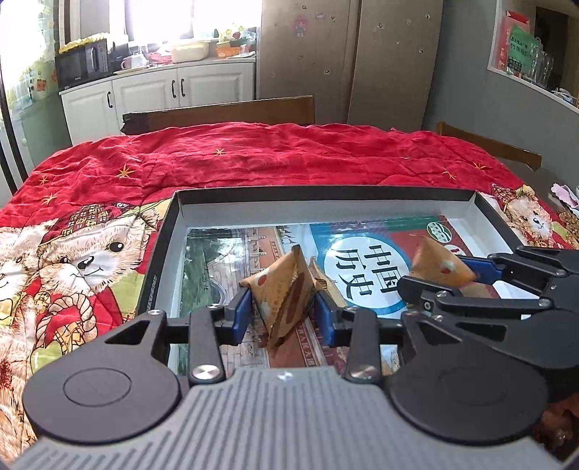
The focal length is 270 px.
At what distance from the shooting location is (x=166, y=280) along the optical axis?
0.17 metres

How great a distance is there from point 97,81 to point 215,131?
5.037 ft

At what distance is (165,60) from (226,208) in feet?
5.50

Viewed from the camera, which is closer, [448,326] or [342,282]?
[448,326]

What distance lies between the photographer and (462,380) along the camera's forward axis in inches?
1.89

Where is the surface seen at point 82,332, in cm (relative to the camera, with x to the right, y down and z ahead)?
(-14.9, 7.5, 14.5)

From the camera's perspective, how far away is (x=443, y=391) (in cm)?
4.6

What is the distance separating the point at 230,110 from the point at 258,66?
65.8 centimetres

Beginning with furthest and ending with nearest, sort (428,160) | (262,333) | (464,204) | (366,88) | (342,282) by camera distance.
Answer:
1. (366,88)
2. (428,160)
3. (464,204)
4. (342,282)
5. (262,333)

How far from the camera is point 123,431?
0.04 metres

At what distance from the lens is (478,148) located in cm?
47.8

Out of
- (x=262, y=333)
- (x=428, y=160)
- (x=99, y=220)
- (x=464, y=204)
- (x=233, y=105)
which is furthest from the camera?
(x=233, y=105)

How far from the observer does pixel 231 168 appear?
0.32m

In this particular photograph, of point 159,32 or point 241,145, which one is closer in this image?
point 241,145

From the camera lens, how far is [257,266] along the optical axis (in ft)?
0.66

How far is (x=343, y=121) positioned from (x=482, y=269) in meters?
1.25

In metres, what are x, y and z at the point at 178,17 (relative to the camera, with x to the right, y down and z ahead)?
(-0.778, -1.532, 1.370)

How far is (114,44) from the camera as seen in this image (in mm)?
1141

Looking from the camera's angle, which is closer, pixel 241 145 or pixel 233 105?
pixel 241 145

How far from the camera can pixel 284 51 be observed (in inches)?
39.83

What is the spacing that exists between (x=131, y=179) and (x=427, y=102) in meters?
1.55

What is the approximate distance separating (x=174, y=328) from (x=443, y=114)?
154.6 centimetres

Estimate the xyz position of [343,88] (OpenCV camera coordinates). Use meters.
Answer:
(0.275, -0.678, 1.148)
